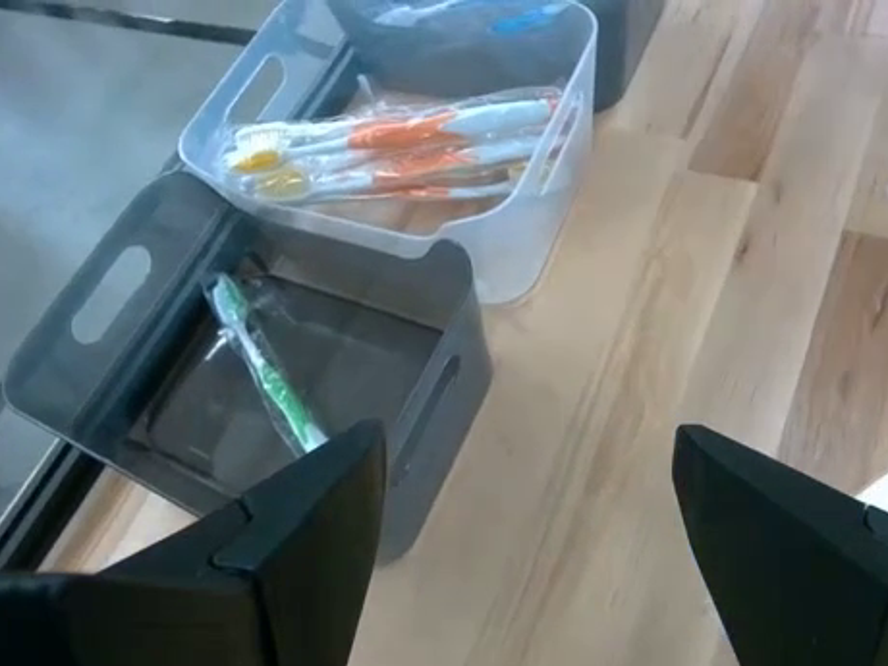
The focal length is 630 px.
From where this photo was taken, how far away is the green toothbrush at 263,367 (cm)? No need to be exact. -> 33 centimeters
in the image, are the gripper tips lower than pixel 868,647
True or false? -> false
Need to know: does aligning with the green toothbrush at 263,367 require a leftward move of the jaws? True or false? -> true
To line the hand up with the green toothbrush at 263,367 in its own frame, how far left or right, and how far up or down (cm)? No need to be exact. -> left: 12 centimeters, down: 6 centimeters
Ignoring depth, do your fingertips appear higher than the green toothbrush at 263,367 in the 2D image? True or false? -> false
